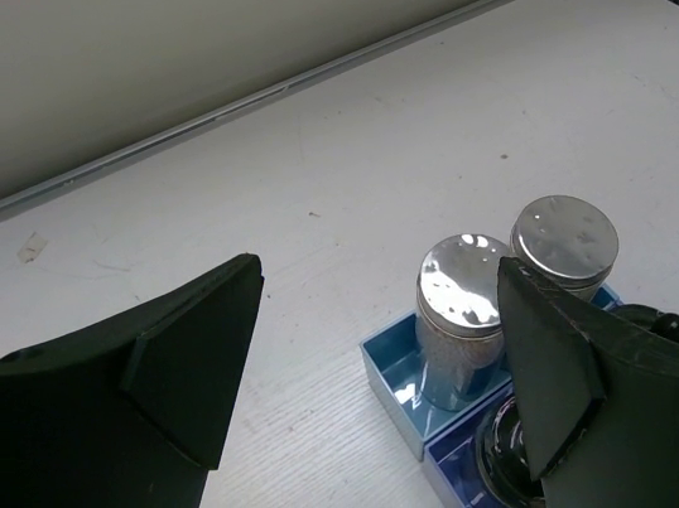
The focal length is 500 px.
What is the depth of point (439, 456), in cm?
29.1
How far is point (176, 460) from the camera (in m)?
0.095
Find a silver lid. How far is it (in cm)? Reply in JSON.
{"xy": [461, 266], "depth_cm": 26.5}
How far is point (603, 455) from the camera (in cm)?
7.3
